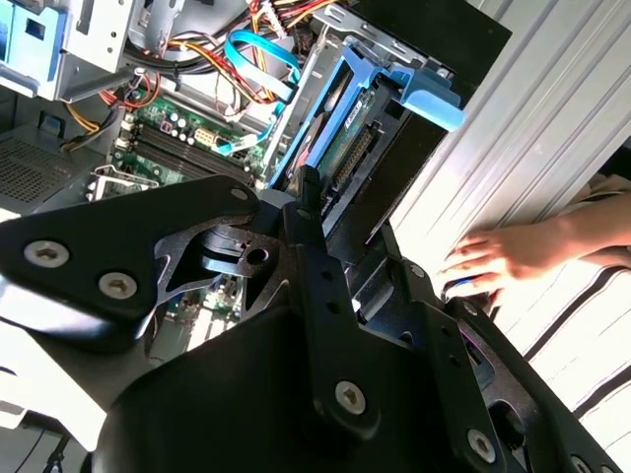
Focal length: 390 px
(1) Quick one: depth of pixel [139, 317]?
1. 0.04 m
2. 0.02 m
3. 0.07 m
Solution: 3
(2) Quick one: depth of the disk at [345, 133]?
1. 0.29 m
2. 0.08 m
3. 0.15 m
4. 0.04 m
Solution: 3
(3) Quick one: depth of pixel [606, 32]?
1. 0.19 m
2. 0.40 m
Solution: 2
(4) Quick one: depth of pixel [15, 413]?
1. 0.46 m
2. 1.00 m
Solution: 1
(5) Quick one: depth of pixel [333, 249]?
1. 0.33 m
2. 0.72 m
3. 0.15 m
Solution: 3
